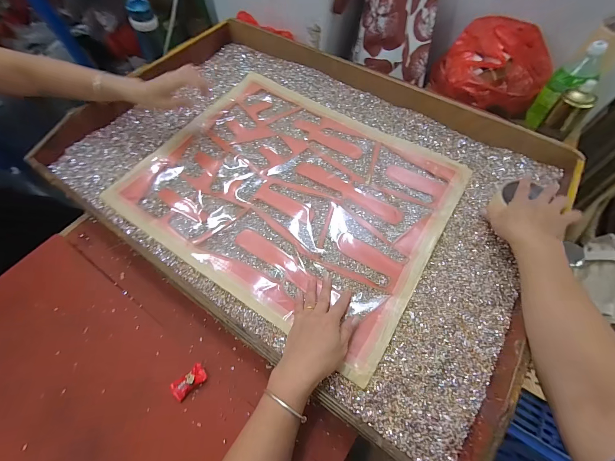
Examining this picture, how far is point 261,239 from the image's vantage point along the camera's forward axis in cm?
49.0

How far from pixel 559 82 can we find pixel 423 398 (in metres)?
0.82

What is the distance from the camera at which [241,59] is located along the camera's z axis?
749mm

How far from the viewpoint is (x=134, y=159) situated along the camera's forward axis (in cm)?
58.0

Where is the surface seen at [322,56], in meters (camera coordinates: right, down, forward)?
(0.036, -0.419, 0.660)

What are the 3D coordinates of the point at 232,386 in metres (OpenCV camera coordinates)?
(-0.108, 0.224, 0.392)

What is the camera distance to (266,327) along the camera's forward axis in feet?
1.34

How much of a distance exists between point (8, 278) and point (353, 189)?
623 mm

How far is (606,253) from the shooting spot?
0.59m

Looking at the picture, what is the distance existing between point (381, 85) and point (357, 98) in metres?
0.06

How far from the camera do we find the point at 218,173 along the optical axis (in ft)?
1.83

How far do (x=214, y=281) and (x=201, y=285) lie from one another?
2.1cm

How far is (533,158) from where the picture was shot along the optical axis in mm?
546

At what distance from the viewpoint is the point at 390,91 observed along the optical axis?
0.63 meters

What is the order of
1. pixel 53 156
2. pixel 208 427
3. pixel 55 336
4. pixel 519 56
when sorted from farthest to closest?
pixel 519 56
pixel 53 156
pixel 55 336
pixel 208 427

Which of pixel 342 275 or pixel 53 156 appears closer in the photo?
pixel 342 275

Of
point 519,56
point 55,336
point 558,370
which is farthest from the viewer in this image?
point 519,56

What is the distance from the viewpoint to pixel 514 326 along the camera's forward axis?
1.277 feet

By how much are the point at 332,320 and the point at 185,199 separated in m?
0.36

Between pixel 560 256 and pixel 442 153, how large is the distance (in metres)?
0.29

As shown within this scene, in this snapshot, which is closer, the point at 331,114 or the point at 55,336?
the point at 55,336

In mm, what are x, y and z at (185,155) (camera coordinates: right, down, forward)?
(-261, -160, 583)

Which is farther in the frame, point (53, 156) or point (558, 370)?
point (53, 156)
